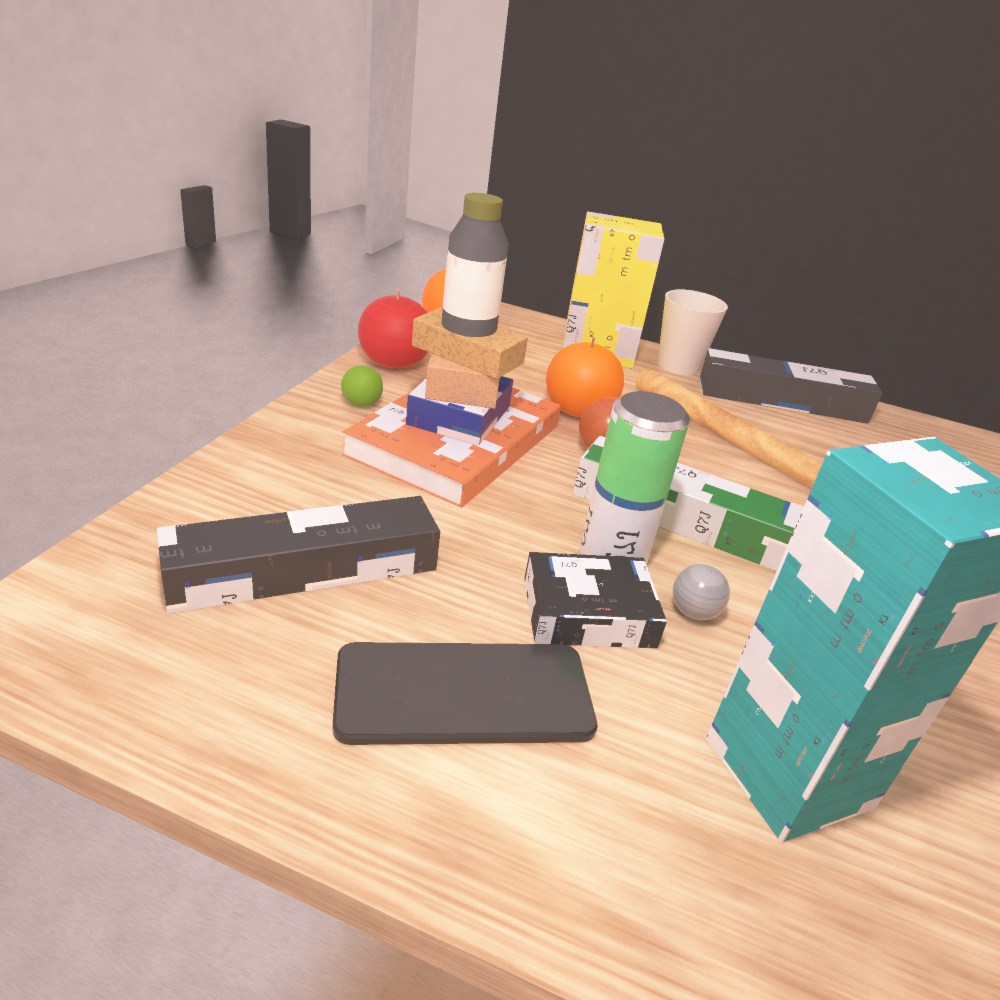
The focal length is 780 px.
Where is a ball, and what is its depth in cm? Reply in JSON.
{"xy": [701, 592], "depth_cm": 53.9}
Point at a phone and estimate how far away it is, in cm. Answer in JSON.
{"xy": [461, 694], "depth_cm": 46.8}
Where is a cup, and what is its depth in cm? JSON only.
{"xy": [688, 330], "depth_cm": 88.3}
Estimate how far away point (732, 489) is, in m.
0.644
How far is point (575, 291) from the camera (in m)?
0.874
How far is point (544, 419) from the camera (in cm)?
73.7
